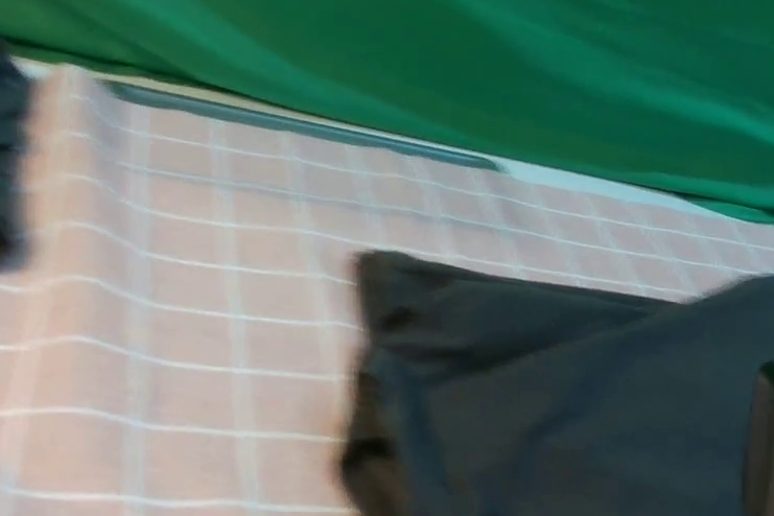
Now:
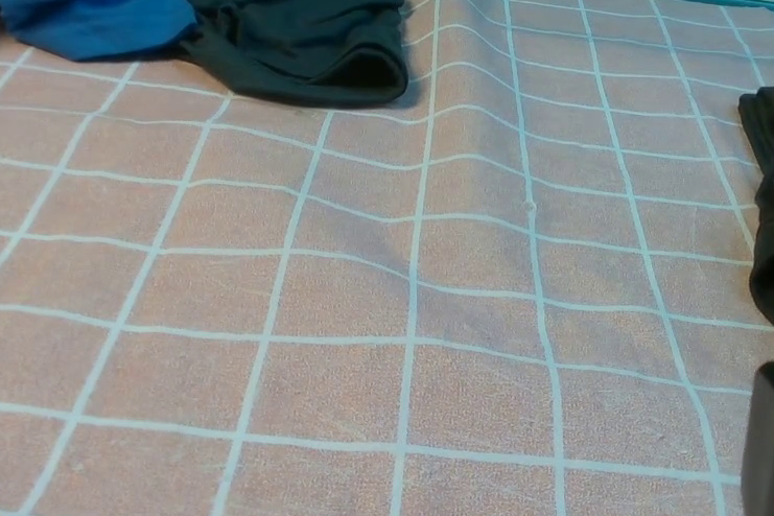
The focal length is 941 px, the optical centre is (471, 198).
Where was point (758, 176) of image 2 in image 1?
[362, 341]
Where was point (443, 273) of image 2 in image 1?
[36, 476]
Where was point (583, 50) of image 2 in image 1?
[212, 197]
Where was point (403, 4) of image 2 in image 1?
[24, 140]
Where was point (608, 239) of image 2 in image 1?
[211, 422]
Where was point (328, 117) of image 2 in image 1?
out of view
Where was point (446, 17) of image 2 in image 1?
[68, 164]
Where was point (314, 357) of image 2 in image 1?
out of view
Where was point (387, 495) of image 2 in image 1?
out of view
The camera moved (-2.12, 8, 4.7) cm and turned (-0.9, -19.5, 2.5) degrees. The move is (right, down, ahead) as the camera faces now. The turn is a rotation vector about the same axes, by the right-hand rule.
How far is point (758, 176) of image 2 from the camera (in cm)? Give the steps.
Same point in image 1: (362, 341)
Lens distortion: small
With the camera's turn undone = (362, 341) rotated by (0.9, 19.5, -2.5) degrees = (692, 326)
Disparity in y = 326 - 176 = 150 px
Pixels from centre = 326 - 198 = 128 px
Depth = (focal length · move down - pixels from centre · move ahead) / disparity = (941 · 8 - 128 · 4.7) / 150 = (7528 - 601.6) / 150 = 6926.4 / 150 = 46.2 cm
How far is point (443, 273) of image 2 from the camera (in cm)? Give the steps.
Same point in image 1: (36, 476)
Lens distortion: small
With the camera's turn undone = (36, 476) rotated by (0.9, 19.5, -2.5) degrees = (395, 447)
Disparity in y = 447 - 273 = 174 px
Pixels from centre = 447 - 198 = 249 px
Depth = (focal length · move down - pixels from centre · move ahead) / disparity = (941 · 8 - 249 · 4.7) / 174 = (7528 - 1170.3) / 174 = 6357.7 / 174 = 36.5 cm
